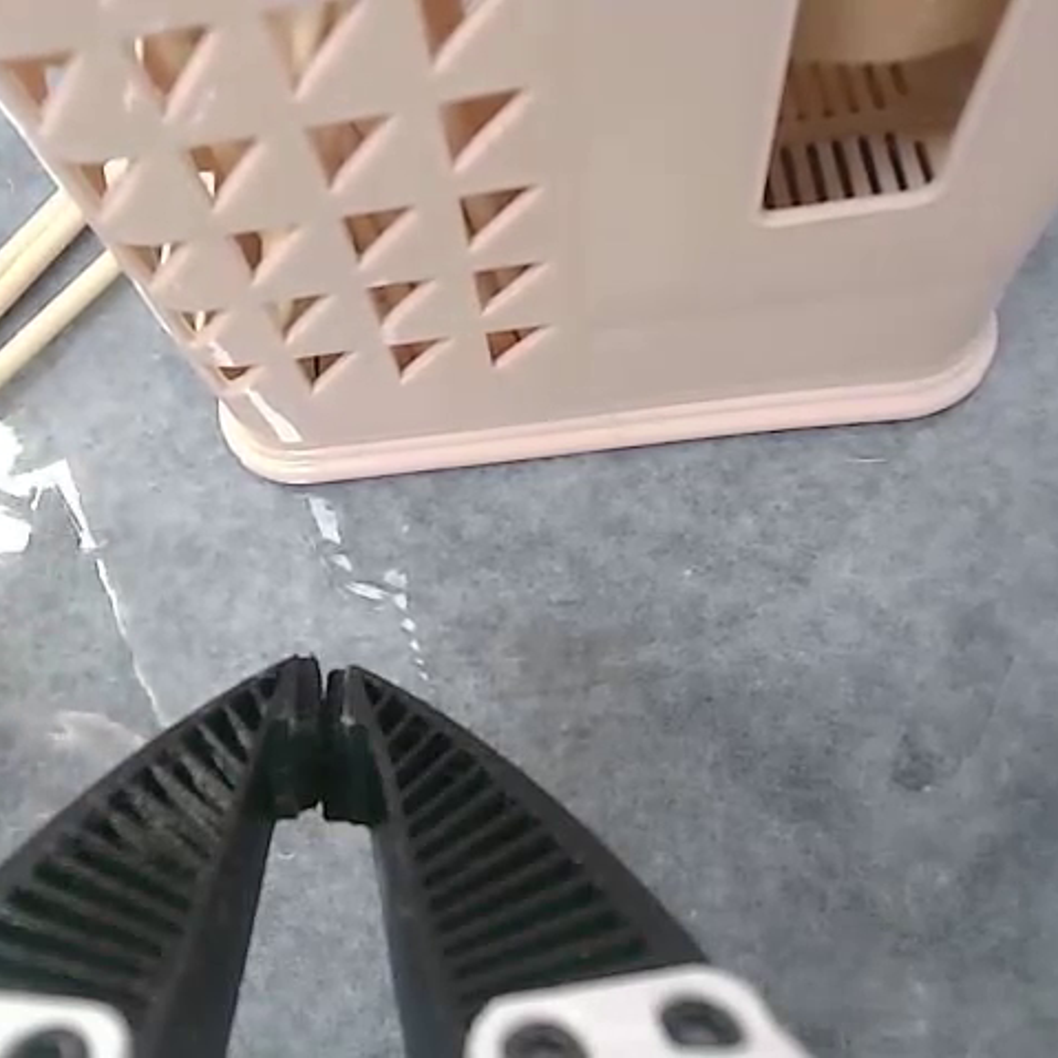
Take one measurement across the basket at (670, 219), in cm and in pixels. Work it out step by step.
True size ~ 13.0 cm
Edges: (104, 240), (1034, 240)
Apparent size = 1034 - 104 = 930 px
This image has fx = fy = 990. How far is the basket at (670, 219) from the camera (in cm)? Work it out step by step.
Distance from the camera = focal length * true size / apparent size = 990 * 13.0 / 930 = 13.8 cm
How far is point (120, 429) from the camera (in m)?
0.212
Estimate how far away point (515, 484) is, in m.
0.189
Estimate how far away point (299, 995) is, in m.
0.159
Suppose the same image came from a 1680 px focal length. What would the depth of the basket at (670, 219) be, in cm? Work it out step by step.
Distance from the camera = focal length * true size / apparent size = 1680 * 13.0 / 930 = 23.5 cm
